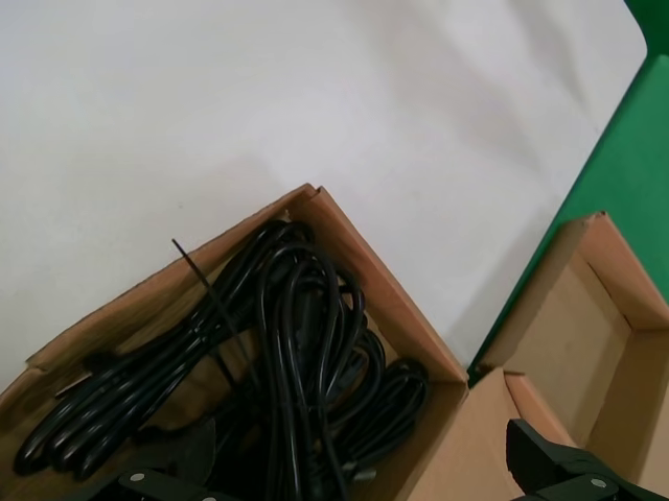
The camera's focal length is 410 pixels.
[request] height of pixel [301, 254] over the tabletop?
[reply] Roughly 4.2 cm.
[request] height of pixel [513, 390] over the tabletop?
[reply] Roughly 3.4 cm.
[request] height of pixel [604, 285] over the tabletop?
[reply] Roughly 0.0 cm.
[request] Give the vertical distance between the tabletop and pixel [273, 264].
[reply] Roughly 3.6 cm.
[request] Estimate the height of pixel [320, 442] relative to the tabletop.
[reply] Roughly 5.5 cm.
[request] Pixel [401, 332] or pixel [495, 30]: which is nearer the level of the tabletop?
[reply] Pixel [495, 30].
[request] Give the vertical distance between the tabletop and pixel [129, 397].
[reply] Roughly 3.8 cm.
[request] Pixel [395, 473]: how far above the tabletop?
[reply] Roughly 4.5 cm.
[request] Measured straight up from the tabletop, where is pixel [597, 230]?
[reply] Roughly 3.1 cm.
